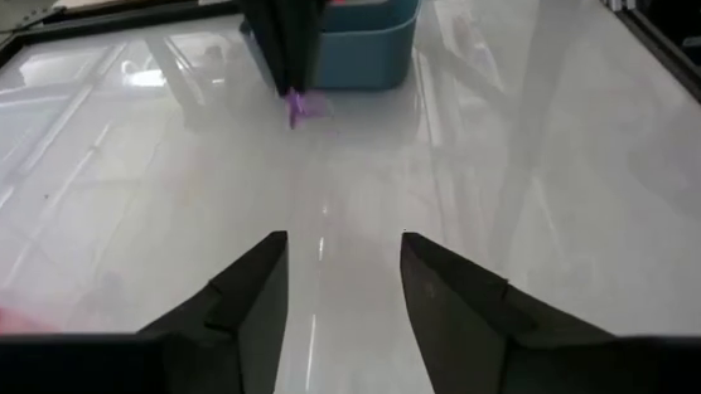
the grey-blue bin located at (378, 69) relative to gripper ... Right by 1.8 inches, up by 1.0 inches, forward by 9.9 inches.
